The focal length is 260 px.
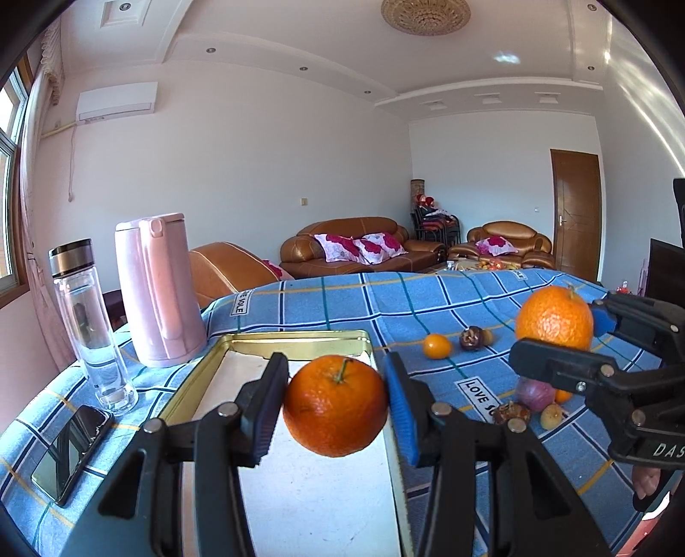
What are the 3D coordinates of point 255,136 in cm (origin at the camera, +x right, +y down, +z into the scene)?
(-85.3, -168.6, 235.8)

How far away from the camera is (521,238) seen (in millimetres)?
3003

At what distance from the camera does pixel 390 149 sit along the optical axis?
12.685 feet

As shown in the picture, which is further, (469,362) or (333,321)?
(333,321)

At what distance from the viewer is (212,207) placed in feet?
7.331

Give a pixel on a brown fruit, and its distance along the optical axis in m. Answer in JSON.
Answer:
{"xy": [470, 339], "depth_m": 0.337}

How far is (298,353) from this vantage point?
34.0cm

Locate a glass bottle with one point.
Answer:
(92, 326)

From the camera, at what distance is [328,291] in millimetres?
491

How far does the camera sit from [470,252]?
3107mm

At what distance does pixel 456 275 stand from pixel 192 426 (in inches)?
21.54

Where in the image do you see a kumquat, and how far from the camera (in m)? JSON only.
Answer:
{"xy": [437, 345], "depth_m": 0.329}

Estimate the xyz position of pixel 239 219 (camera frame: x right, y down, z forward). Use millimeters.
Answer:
(-964, -744, 2458)

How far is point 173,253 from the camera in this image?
0.323 meters

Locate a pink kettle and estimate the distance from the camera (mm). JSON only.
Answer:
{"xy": [159, 291], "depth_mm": 273}

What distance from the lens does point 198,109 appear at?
1839 mm

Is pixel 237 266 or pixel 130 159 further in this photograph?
pixel 130 159

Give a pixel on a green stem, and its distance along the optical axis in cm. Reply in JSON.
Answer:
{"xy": [341, 370], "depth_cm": 10.4}

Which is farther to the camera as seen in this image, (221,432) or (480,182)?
(480,182)

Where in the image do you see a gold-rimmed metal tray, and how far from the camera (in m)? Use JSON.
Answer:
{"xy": [295, 336], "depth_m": 0.334}

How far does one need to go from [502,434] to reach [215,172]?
8.923 ft

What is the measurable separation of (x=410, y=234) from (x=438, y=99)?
7.927ft

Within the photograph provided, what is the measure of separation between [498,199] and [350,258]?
9.454 feet
